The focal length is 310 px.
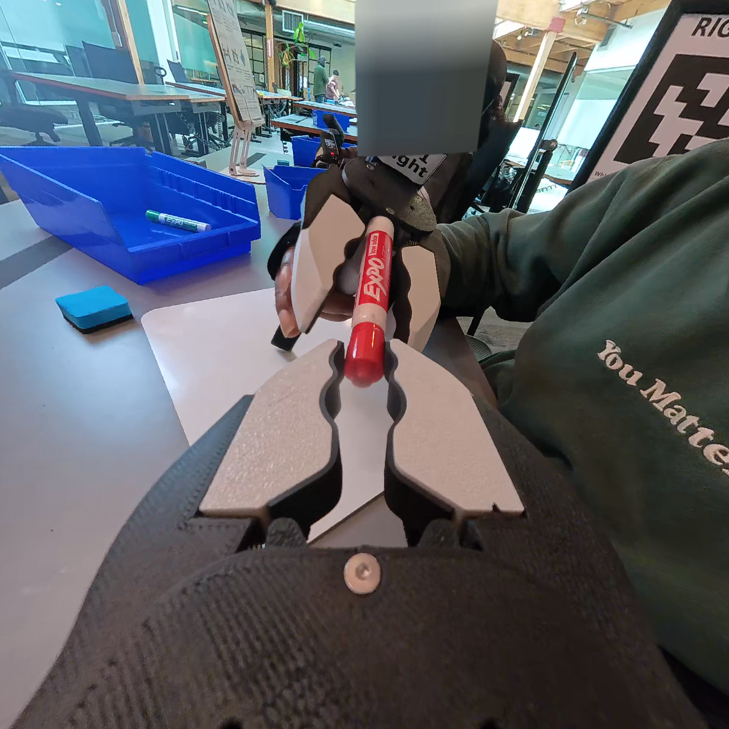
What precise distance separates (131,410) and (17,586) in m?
0.122

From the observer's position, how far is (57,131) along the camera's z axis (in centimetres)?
314.9

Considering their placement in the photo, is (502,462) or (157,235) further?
(157,235)

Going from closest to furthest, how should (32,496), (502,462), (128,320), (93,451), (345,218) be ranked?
1. (502,462)
2. (345,218)
3. (32,496)
4. (93,451)
5. (128,320)

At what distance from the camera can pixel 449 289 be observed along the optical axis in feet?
1.344

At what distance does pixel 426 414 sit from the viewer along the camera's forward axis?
3.46 inches

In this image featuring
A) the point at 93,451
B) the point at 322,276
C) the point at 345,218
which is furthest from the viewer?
the point at 93,451

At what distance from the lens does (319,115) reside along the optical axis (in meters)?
2.612

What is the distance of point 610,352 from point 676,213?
0.389ft

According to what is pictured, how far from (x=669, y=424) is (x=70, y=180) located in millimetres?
800

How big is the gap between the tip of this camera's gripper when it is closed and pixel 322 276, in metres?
0.039

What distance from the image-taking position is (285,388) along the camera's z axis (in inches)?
3.83

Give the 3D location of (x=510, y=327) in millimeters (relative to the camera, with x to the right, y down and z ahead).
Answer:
(952, -242, 1999)

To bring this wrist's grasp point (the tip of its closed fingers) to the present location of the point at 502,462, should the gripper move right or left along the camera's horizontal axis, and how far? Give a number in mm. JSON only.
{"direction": "right", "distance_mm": 34}

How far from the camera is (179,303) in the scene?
382 mm

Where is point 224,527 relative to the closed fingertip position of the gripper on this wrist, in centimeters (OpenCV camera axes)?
(-2.7, 4.1, -8.4)

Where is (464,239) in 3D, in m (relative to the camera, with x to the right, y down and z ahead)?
(0.130, -0.161, 0.395)

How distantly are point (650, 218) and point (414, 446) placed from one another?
1.126 ft

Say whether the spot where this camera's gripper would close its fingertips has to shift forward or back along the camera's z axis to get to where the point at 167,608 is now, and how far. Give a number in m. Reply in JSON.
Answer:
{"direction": "back", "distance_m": 0.099}

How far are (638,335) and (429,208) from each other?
18.3 centimetres

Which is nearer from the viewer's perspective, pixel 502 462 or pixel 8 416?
pixel 502 462

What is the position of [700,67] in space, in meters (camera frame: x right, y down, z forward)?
(0.545, -0.482, 0.496)

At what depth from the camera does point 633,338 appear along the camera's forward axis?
9.15 inches

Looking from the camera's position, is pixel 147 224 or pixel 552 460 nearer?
pixel 552 460

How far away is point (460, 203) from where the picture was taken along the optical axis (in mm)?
1032

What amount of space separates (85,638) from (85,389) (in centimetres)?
29.6

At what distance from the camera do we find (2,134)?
3.435 meters
